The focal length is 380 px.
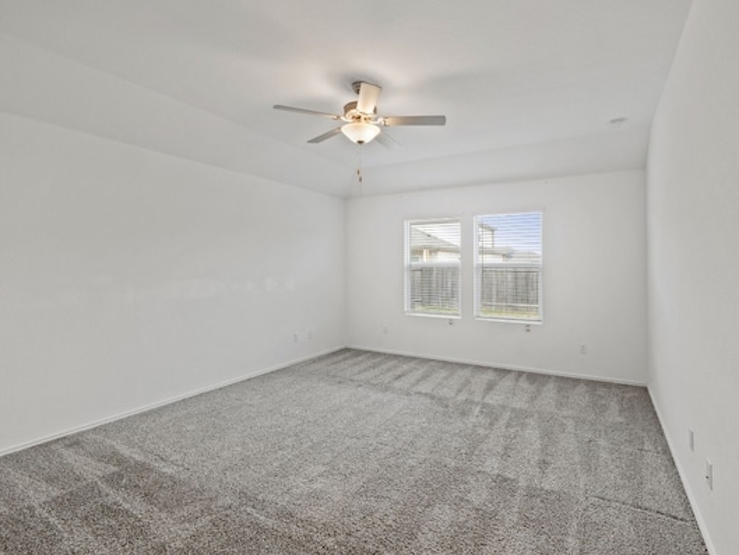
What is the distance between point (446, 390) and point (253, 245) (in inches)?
117

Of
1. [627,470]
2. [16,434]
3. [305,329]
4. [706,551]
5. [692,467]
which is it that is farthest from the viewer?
[305,329]

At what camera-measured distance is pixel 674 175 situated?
2365mm

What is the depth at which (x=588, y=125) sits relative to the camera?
11.7ft

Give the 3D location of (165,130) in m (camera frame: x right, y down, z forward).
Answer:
(-1.88, -1.37, 3.67)

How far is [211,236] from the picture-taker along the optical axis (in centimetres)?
446

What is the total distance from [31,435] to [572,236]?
18.6 ft

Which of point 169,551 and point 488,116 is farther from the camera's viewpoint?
point 488,116

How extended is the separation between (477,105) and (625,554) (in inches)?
126

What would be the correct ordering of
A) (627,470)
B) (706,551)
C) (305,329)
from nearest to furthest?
1. (706,551)
2. (627,470)
3. (305,329)

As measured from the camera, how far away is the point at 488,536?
1.93m

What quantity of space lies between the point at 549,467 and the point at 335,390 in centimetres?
240

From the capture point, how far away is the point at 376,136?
3371 mm

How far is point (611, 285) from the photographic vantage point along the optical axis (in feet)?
14.2

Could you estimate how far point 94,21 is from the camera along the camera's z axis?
2317mm

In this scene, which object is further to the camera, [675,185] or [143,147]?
[143,147]

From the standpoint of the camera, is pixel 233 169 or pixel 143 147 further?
pixel 233 169

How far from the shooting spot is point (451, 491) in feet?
7.65

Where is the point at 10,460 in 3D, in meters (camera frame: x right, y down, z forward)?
(-2.59, 1.33, 2.96)

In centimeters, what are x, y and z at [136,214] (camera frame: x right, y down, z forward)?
(-222, -61, 381)

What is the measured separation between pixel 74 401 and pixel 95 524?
5.37 feet

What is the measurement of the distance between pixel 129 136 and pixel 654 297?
5137 millimetres

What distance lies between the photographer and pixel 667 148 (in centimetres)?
260
